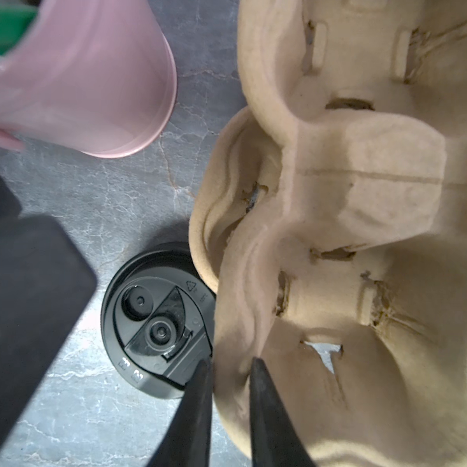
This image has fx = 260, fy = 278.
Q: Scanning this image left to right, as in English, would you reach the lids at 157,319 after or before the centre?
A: before
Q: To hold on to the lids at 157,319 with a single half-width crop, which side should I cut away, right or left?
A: right
